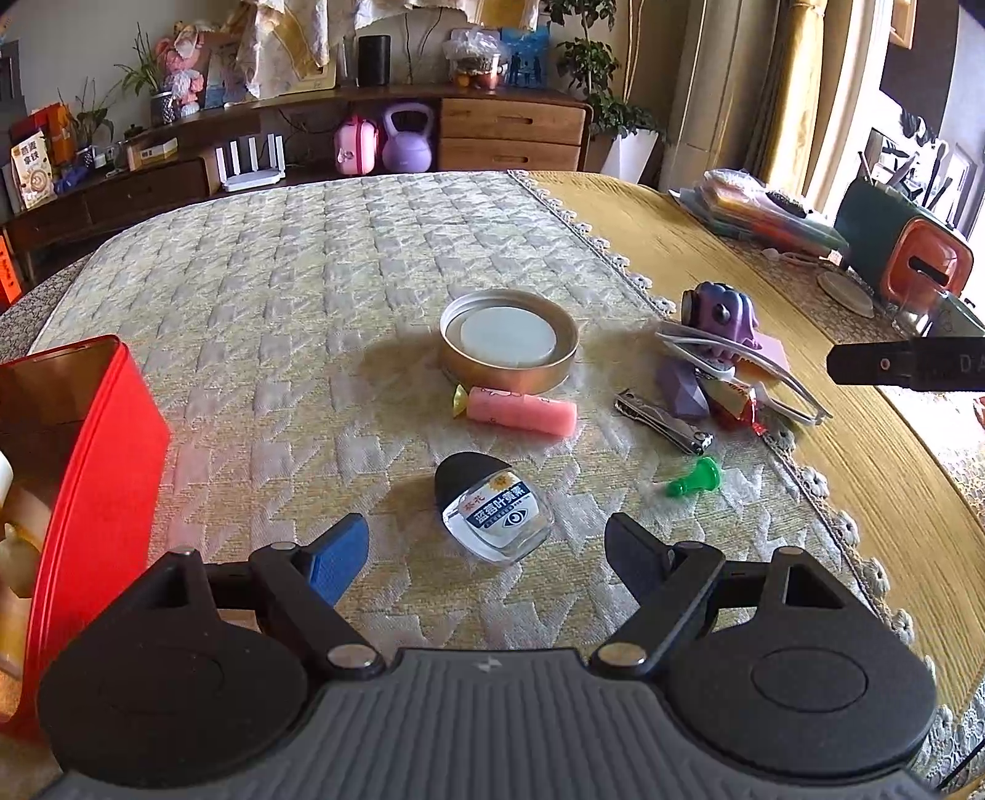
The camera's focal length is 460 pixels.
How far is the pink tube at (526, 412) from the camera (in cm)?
21.5
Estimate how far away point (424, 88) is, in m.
1.308
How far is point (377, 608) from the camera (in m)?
0.156
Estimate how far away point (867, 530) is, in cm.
18.8
